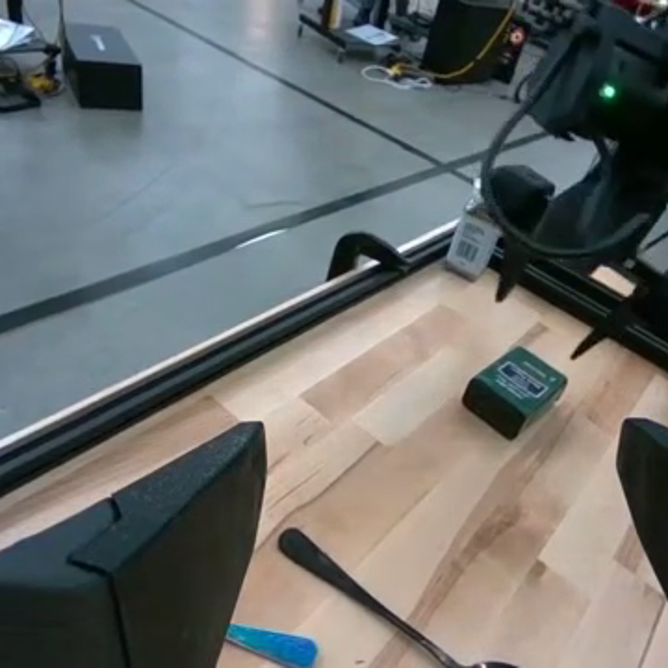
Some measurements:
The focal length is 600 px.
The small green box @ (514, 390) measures 6.0 centimeters across.
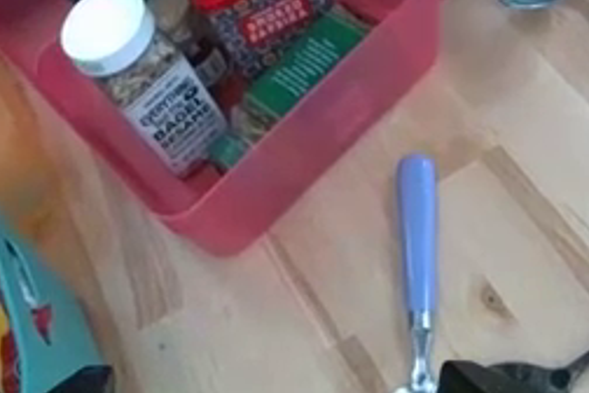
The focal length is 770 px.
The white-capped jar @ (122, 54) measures 3.9 centimeters across.
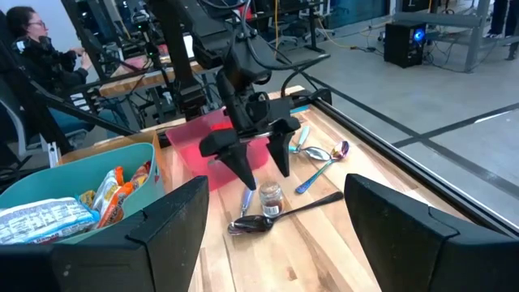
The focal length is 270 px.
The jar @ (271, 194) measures 3.9 centimeters across.
